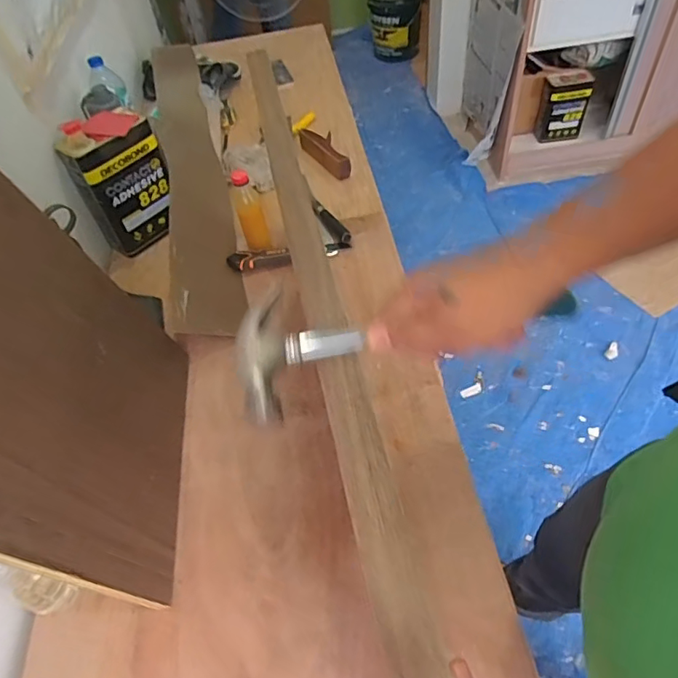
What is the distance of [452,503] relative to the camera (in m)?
0.689

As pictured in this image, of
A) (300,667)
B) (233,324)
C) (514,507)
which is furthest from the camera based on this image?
(514,507)

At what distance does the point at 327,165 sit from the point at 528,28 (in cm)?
95.5

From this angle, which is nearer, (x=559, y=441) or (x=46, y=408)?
(x=46, y=408)

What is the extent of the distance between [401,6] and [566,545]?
2553 mm

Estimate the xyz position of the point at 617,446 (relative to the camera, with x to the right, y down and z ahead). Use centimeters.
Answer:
(71.3, 27.5, 132.7)

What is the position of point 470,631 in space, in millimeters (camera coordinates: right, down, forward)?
(149, 331, 587)

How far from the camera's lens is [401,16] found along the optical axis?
248.6cm

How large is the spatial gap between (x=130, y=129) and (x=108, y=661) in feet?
2.808

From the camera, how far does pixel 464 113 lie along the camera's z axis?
7.076 ft

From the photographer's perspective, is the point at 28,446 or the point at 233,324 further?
the point at 233,324

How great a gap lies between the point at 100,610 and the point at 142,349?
1.129 feet

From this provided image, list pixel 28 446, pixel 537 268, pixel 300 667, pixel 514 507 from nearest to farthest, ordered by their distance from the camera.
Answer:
pixel 537 268
pixel 28 446
pixel 300 667
pixel 514 507

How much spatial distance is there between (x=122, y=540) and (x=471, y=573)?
0.417 meters

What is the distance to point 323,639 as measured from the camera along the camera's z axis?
603mm

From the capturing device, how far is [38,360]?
1.866 feet

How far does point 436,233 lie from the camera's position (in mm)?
1884

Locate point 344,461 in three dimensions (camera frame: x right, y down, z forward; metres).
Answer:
(0.003, 0.073, 0.309)

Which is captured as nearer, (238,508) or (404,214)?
(238,508)

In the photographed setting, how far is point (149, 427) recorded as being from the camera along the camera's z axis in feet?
2.367

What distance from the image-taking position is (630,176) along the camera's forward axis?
0.982 ft

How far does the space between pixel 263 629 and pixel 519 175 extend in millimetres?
1881

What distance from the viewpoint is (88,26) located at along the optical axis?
3.838 feet
